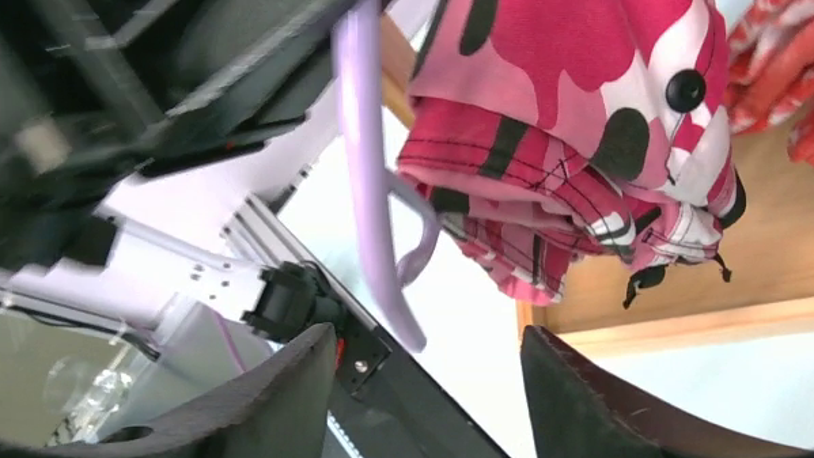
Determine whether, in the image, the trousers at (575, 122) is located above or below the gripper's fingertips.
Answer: In the image, the trousers at (575, 122) is above the gripper's fingertips.
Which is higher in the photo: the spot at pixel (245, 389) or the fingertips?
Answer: The fingertips are higher in the photo.
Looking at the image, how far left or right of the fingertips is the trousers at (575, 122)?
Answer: My estimate is 2.2 inches to the right.
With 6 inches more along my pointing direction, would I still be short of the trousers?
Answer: no
